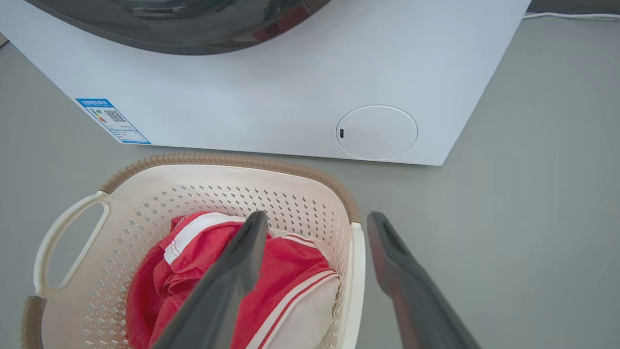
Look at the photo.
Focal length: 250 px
<question>Need to know the nearer one: point (278, 180) or point (373, 166).
1. point (278, 180)
2. point (373, 166)</question>
<answer>1</answer>
<question>How far away from the viewer does point (592, 192) sit?
1. 0.383 m
2. 0.828 m</question>
<answer>1</answer>
<question>Camera-to-basket at (215, 192) range?
1. 0.341 m
2. 0.704 m</question>
<answer>1</answer>
<question>How far would I have to move to get from point (560, 115) to the basket at (215, 192) in a straight line?
1. 0.650 m
2. 0.307 m</question>
<answer>1</answer>
<question>Please identify which of point (560, 115) and point (439, 196) is nearest the camera.
1. point (439, 196)
2. point (560, 115)</question>
<answer>1</answer>
